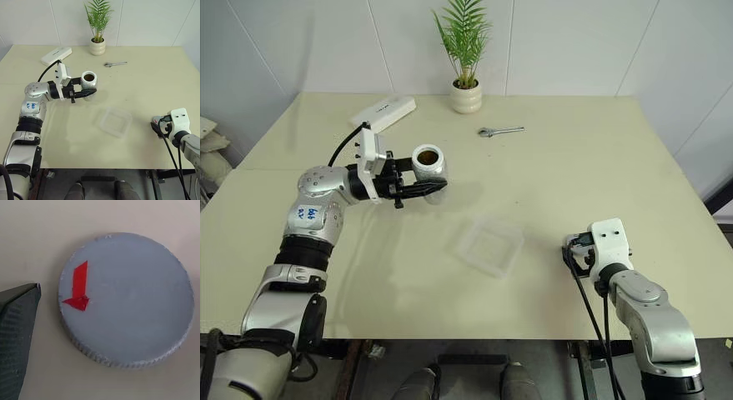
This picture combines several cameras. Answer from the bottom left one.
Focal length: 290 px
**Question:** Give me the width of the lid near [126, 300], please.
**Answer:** about 1.8 in

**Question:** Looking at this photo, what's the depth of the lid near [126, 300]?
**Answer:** about 3.7 in

